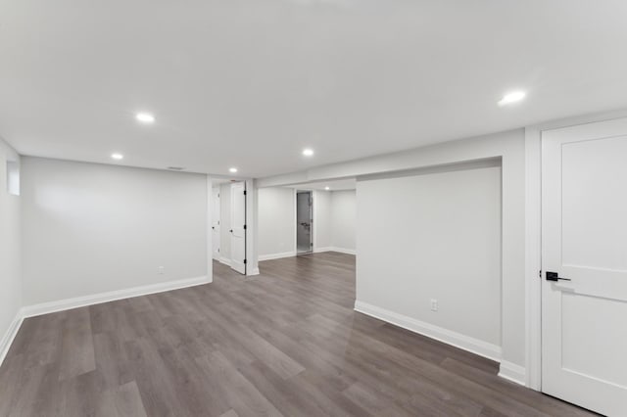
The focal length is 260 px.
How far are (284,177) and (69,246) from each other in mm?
3674

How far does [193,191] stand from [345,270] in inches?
156

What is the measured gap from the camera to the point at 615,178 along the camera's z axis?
1.93 metres

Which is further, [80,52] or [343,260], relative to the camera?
[343,260]

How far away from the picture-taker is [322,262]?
742 cm

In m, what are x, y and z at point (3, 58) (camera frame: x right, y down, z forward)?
(-1.49, -0.72, 1.24)

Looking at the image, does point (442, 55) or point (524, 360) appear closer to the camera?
point (442, 55)

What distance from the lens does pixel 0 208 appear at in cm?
263

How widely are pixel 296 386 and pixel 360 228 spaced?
2293 mm

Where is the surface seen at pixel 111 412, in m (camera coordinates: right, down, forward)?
(-1.52, 1.54, 1.94)

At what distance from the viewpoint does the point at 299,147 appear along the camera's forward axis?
306cm

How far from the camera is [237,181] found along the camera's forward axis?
20.7 feet

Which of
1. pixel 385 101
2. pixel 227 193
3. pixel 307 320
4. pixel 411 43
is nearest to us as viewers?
pixel 411 43

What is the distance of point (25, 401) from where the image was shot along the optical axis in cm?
204

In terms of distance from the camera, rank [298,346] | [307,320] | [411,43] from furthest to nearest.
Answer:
[307,320] > [298,346] > [411,43]

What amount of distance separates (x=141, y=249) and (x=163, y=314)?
1.51 metres

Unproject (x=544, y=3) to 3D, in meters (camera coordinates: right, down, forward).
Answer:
(0.81, -0.72, 0.90)

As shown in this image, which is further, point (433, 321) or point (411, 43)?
point (433, 321)

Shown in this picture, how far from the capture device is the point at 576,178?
207 centimetres

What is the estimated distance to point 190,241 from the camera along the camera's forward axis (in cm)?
522

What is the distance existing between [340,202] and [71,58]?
828cm

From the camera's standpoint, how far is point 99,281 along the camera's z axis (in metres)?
4.25

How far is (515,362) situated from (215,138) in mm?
3607
